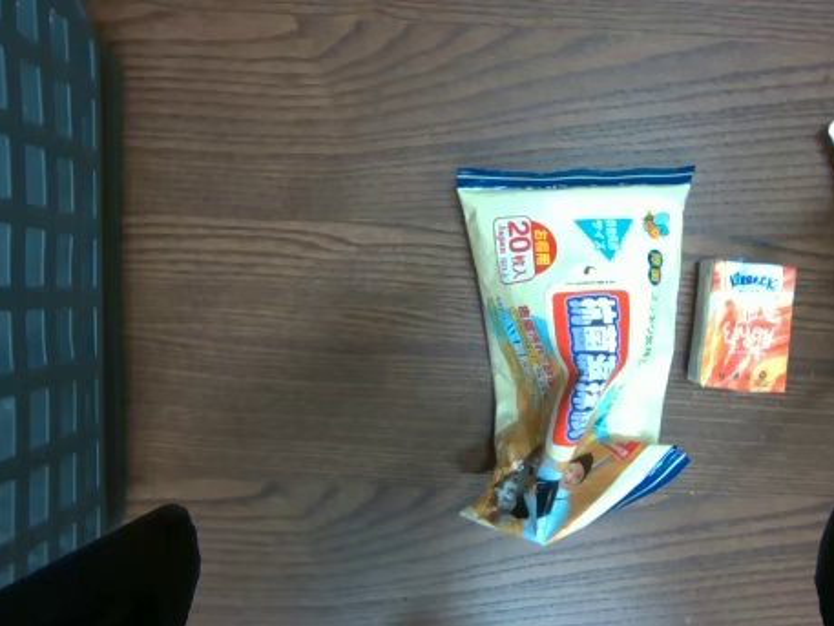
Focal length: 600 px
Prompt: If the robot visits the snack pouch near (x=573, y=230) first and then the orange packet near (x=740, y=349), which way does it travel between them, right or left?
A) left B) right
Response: B

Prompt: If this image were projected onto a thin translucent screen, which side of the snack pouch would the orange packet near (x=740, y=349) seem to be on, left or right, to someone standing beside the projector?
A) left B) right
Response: B

